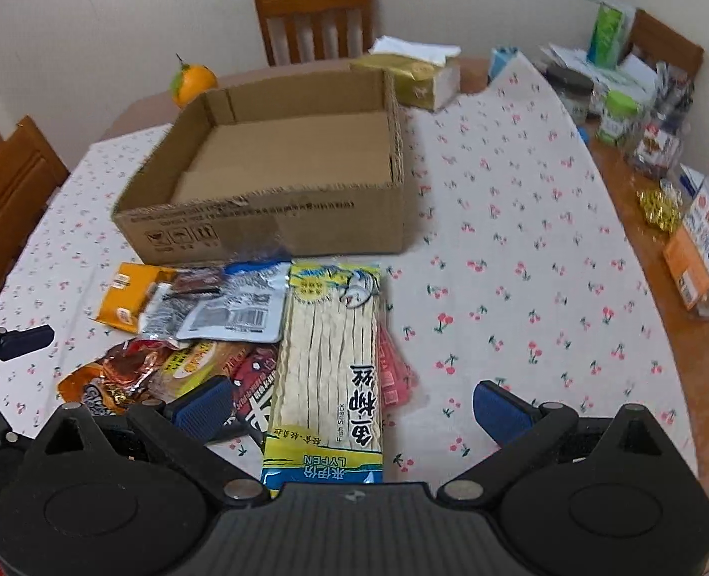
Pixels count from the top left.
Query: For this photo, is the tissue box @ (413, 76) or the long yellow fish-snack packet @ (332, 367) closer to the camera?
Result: Out of the tissue box @ (413, 76) and the long yellow fish-snack packet @ (332, 367), closest to the camera is the long yellow fish-snack packet.
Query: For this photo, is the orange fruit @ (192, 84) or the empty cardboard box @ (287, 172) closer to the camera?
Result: Out of the orange fruit @ (192, 84) and the empty cardboard box @ (287, 172), closest to the camera is the empty cardboard box.
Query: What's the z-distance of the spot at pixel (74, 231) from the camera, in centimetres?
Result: The z-distance from the camera to the spot at pixel (74, 231) is 40 cm.
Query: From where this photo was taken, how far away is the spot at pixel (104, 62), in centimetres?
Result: The spot at pixel (104, 62) sits 106 cm from the camera.
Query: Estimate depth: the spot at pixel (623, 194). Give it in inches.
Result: From the lens, the spot at pixel (623, 194) is about 14 in away.
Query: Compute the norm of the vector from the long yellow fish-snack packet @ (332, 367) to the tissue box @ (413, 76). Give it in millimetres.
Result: The distance separating the long yellow fish-snack packet @ (332, 367) and the tissue box @ (413, 76) is roughly 392 mm.
